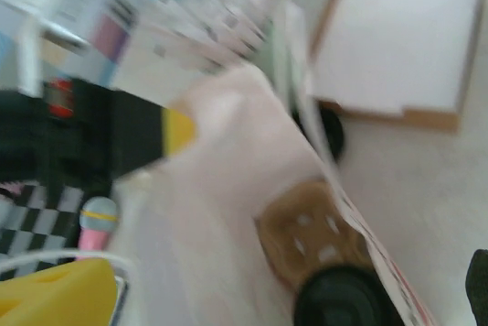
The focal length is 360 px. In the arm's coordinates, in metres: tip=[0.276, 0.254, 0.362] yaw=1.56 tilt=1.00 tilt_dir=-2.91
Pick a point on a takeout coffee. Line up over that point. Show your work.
Takeout coffee: at (342, 321)
Going straight down, the gripper lands at: (396, 312)
Gap right in the picture ≈ -0.041 m
Gap up in the picture ≈ -0.006 m
Picture right, in the arm's axes = (cos(yaw), sin(yaw)) = (cos(1.56), sin(1.56)) = (0.011, 1.000)
Picture up, in the arm's axes = (-sin(yaw), cos(yaw)) = (-1.000, 0.011)
Move = gap right × picture right + gap up × picture up = -0.041 × (0.011, 1.000) + (-0.006) × (-1.000, 0.011) = (0.006, -0.041) m
Goal = tip + move = (0.276, 0.254) + (0.006, -0.041) = (0.282, 0.213) m
Distance to move = √(0.006² + (-0.041)²) = 0.041 m
Lined up before the move (within 0.02 m)? 0.041 ≥ 0.02, so no
